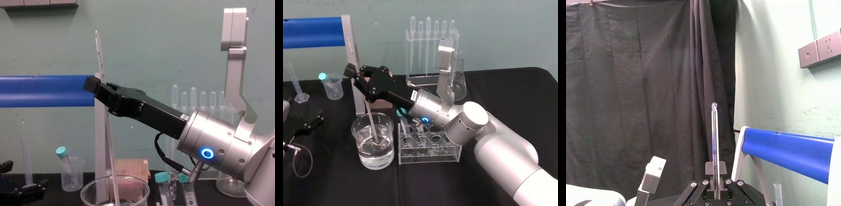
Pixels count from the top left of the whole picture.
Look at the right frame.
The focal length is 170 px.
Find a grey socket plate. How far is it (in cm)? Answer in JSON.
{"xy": [820, 48], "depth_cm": 62.2}
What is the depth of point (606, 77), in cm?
112.9
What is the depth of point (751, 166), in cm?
114.3
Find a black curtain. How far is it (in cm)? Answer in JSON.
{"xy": [631, 107], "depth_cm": 113.5}
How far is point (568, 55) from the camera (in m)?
1.139
